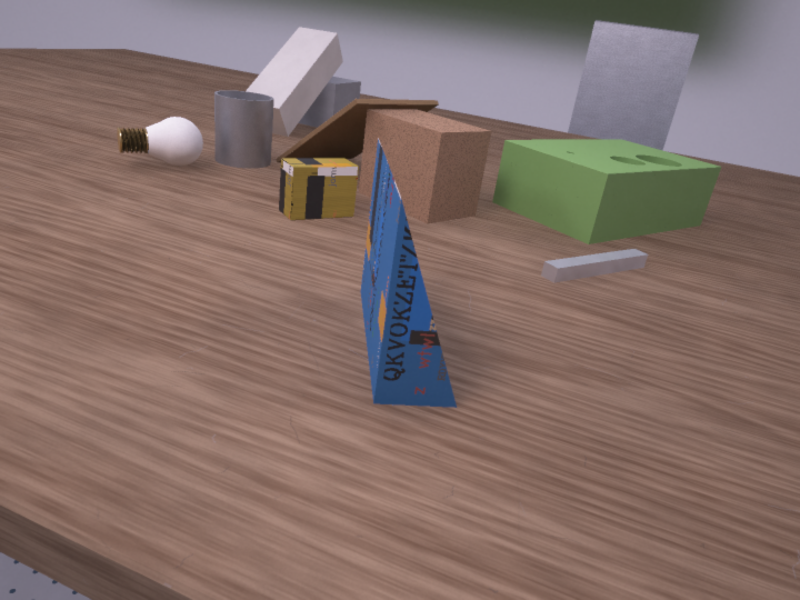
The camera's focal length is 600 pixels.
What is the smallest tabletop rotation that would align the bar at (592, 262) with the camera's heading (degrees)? 54
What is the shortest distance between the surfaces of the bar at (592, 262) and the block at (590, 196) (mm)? 44
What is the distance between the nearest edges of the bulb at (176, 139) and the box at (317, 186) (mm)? 141
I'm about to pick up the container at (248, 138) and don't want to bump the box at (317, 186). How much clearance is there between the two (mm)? 142
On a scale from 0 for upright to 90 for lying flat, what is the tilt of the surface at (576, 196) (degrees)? 0
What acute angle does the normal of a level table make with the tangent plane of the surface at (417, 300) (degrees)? 0
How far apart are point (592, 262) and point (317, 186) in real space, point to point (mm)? 239
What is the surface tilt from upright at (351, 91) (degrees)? 0
